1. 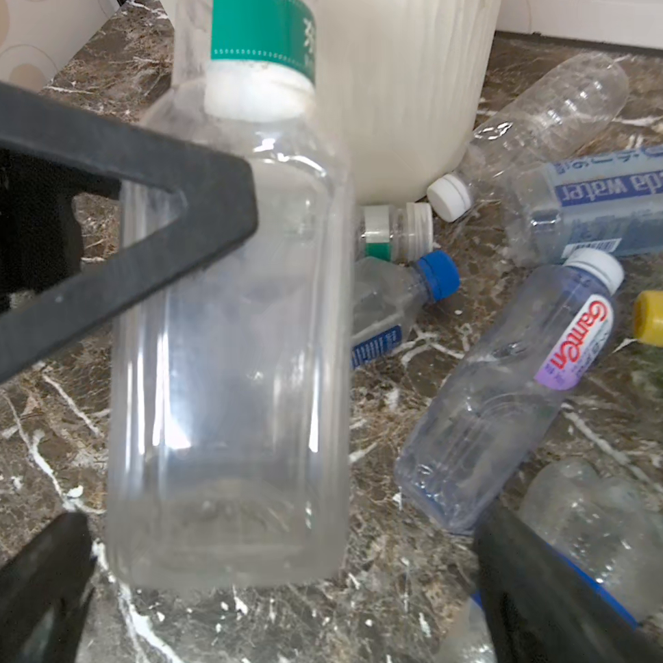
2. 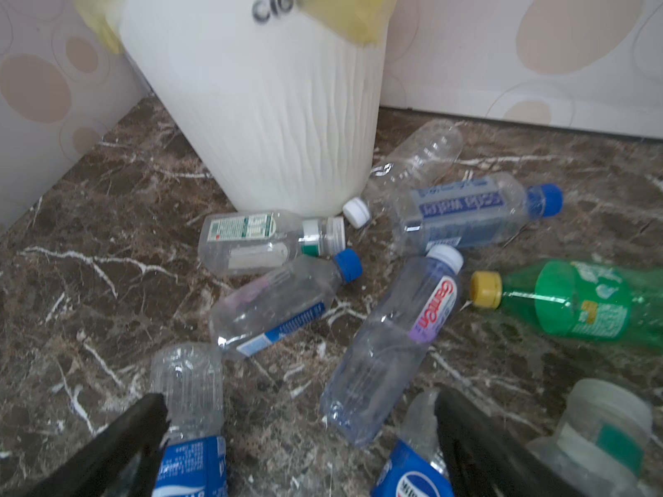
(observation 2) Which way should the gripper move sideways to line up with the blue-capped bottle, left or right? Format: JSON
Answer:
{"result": "right"}
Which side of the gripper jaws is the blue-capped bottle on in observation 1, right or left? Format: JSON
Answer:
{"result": "right"}
